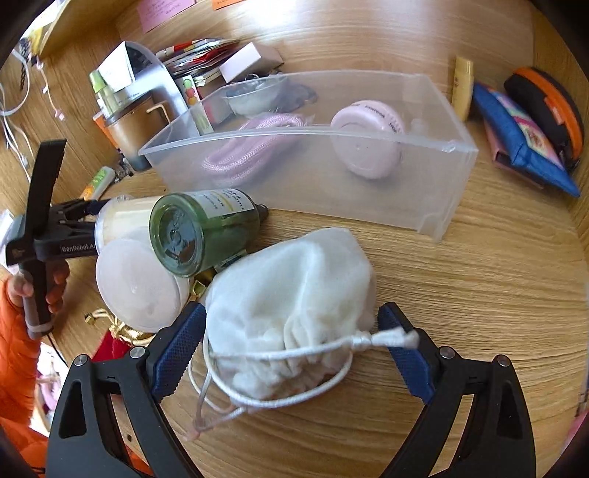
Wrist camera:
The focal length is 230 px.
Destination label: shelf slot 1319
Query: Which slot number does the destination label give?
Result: The label gives shelf slot 1319.
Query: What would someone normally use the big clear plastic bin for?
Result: Storing small items
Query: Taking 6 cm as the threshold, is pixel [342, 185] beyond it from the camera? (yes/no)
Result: yes
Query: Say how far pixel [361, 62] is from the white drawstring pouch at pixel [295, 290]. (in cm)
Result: 32.2
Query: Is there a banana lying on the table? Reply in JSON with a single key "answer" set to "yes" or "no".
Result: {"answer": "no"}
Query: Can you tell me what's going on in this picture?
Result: Dark gripper fingers reach around a white cloth bag with cords on a wooden surface, with a see-through bin and assorted containers behind it, while a person in orange sleeves holds another black device at the left.
